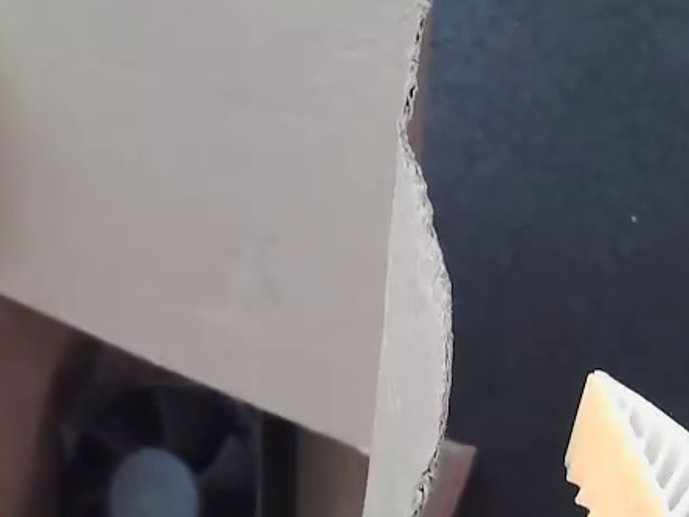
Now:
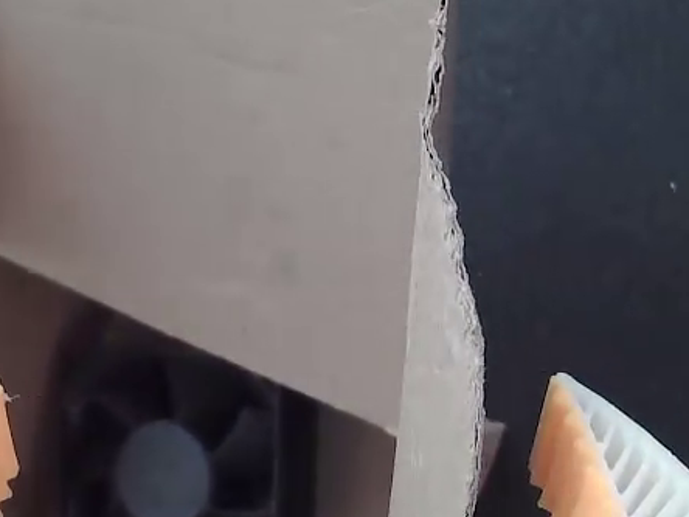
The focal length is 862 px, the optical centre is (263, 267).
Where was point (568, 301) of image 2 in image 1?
[536, 330]
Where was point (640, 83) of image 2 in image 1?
[603, 121]
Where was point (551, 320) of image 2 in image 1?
[520, 348]
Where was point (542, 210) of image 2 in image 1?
[510, 244]
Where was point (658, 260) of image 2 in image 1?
[622, 287]
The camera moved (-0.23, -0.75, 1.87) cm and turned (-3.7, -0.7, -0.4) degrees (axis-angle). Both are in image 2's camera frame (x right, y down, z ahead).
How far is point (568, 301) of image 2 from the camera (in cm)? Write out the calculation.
In image 1: (536, 330)
Lens distortion: too large to triangulate
Depth by eye ≈ 27.7 cm
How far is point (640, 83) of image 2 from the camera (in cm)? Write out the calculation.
In image 1: (603, 121)
Lens distortion: too large to triangulate
Depth by eye ≈ 27.5 cm
